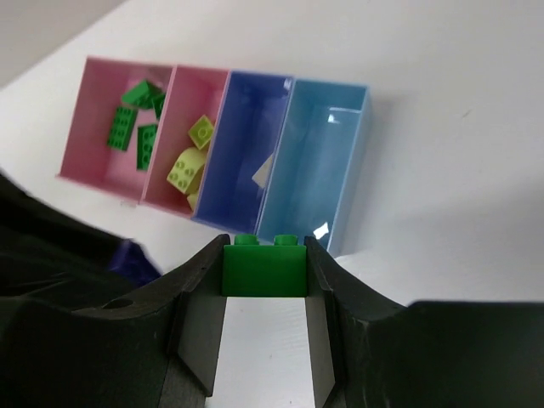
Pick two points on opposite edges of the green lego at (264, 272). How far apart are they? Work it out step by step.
Actual span ~ 1.8 cm
Endpoints: (264, 246), (264, 296)
Apparent span = 296 - 246 = 50 px
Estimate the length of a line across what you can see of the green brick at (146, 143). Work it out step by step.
Actual span ~ 6.3 cm
Endpoints: (145, 170), (147, 125)
Apparent span = sqrt((147 - 145)**2 + (170 - 125)**2) = 45 px
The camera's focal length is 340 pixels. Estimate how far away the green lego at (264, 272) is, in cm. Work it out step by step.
Distance from the camera = focal length * actual span / apparent span = 340 * 1.8 / 50 = 12.2 cm
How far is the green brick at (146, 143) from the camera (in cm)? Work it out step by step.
Distance from the camera = focal length * actual span / apparent span = 340 * 6.3 / 45 = 47.6 cm
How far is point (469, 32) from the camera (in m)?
0.342
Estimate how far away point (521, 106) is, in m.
0.320
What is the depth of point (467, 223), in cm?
32.8
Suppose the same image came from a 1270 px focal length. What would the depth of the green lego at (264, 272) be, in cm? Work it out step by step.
Distance from the camera = focal length * actual span / apparent span = 1270 * 1.8 / 50 = 45.7 cm
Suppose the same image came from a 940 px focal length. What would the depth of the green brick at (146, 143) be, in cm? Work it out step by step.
Distance from the camera = focal length * actual span / apparent span = 940 * 6.3 / 45 = 131.6 cm
